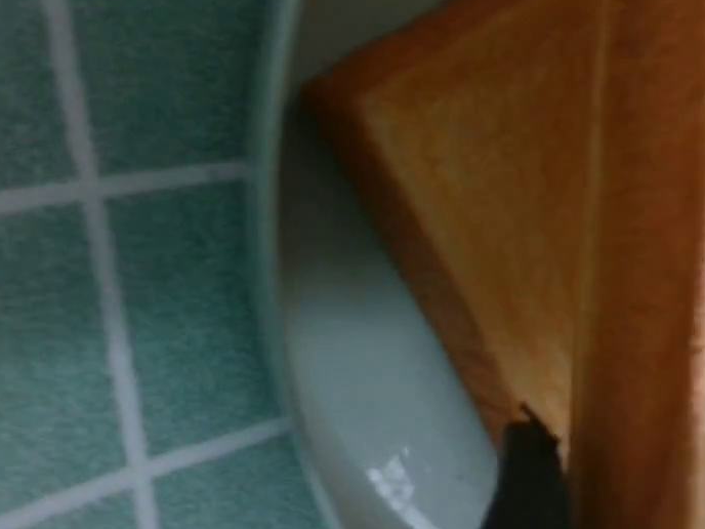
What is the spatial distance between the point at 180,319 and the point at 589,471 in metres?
0.06

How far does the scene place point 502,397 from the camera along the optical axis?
14.9cm

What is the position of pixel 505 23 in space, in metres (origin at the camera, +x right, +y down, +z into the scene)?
(0.023, -0.036, 0.136)

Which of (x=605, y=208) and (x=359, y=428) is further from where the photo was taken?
(x=359, y=428)

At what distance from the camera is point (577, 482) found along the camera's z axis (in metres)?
0.11

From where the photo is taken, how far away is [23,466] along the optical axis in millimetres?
125

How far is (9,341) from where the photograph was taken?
0.397 ft

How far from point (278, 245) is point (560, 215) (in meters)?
0.04

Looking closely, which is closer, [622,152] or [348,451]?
[622,152]

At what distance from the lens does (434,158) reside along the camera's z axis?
12.9 cm

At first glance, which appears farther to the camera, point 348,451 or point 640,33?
point 348,451

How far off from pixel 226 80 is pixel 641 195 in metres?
0.06

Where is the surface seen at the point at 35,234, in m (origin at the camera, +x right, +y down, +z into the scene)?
(-0.040, -0.004, 0.120)

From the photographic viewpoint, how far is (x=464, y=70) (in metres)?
0.13

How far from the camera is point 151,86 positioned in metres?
0.13

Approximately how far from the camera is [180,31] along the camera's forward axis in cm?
12.7

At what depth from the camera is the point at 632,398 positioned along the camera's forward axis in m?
0.11

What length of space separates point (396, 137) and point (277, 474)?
2.27 inches

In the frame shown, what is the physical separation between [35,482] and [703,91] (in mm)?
101

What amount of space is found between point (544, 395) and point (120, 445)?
0.07 meters

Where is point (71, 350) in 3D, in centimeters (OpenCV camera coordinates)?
(-3.7, 1.1, 12.5)
